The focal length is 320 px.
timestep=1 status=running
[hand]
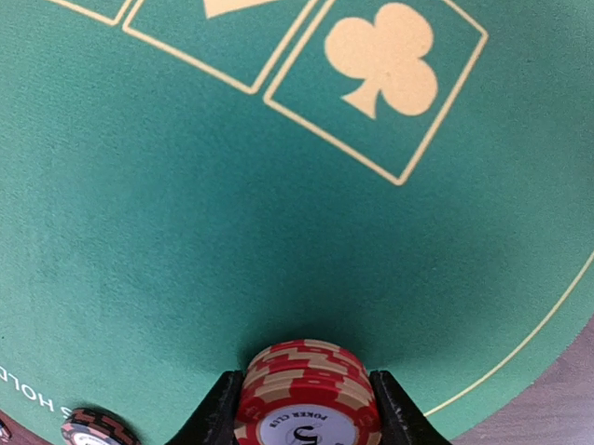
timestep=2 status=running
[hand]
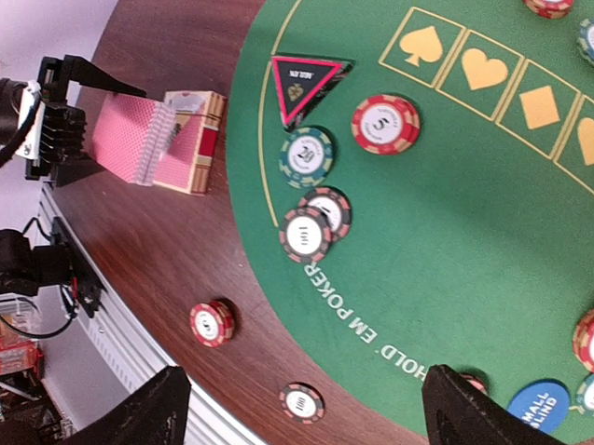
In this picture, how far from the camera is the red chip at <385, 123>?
~19.0cm
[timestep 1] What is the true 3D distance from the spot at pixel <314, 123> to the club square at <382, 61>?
~2.5cm
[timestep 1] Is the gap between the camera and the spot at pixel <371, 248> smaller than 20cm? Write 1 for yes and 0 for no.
1
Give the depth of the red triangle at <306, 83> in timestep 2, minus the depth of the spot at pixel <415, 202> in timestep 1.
13.0cm
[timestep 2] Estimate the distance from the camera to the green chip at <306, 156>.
~21.9cm
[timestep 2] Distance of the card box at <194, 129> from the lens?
~25.5cm
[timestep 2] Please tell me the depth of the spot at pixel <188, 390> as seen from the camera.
~9.7cm
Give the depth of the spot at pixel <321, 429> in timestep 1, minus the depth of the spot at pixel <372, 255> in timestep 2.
-13.6cm
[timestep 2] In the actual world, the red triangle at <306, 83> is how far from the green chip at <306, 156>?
~5.4cm
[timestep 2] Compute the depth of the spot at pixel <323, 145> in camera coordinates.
~21.3cm
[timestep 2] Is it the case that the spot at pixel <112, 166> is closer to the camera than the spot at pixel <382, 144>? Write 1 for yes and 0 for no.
0
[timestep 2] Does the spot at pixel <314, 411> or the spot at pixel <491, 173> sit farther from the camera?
the spot at pixel <314, 411>
